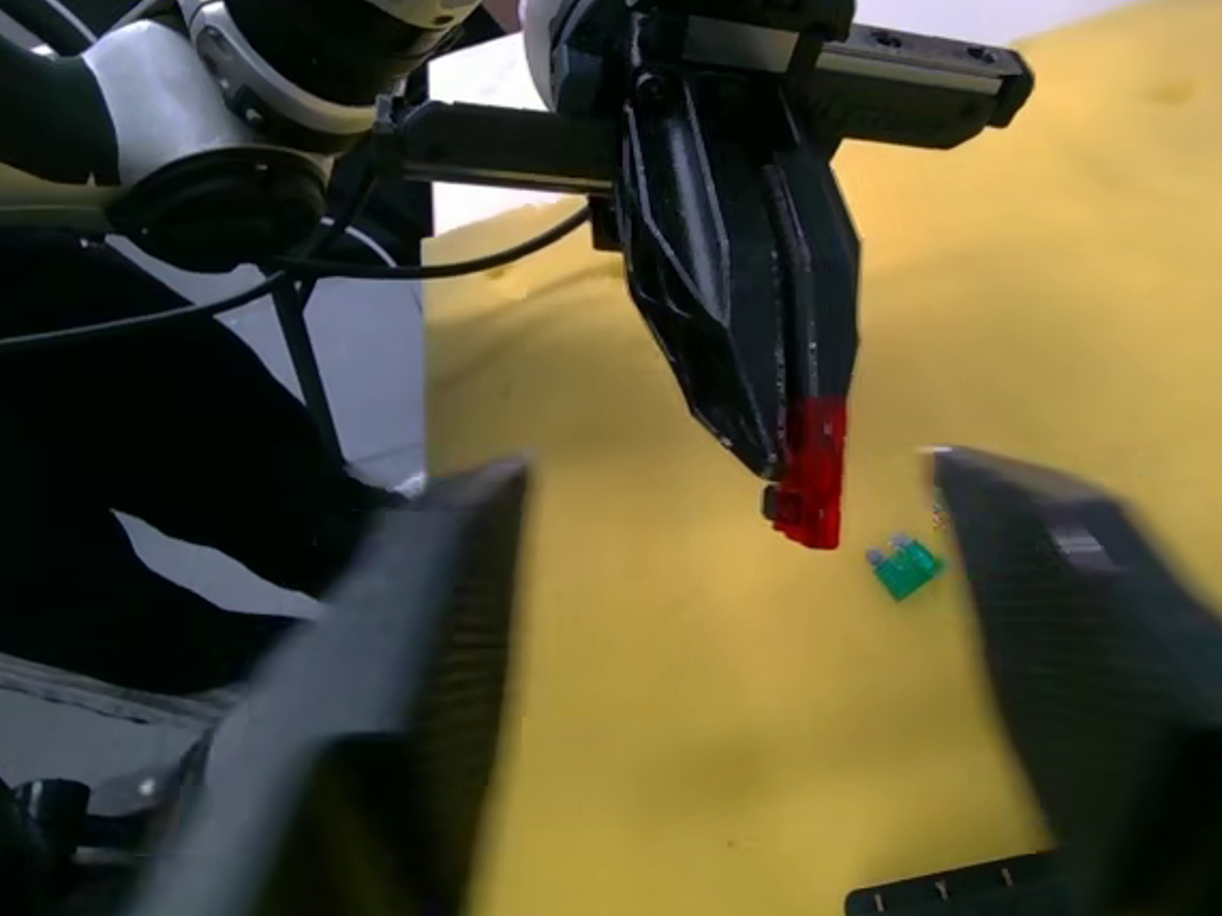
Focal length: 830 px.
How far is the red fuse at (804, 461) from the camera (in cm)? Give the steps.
True span ≈ 1.9 cm
Edge pixels: (800, 543), (809, 396)
Span in pixels = √((809 - 800)² + (543 - 396)²) = 147 px
Depth = focal length × true span / span in pixels = 830 × 1.9 / 147 = 10.7 cm
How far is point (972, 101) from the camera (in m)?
0.162
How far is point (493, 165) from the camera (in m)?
0.155
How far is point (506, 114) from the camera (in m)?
0.152
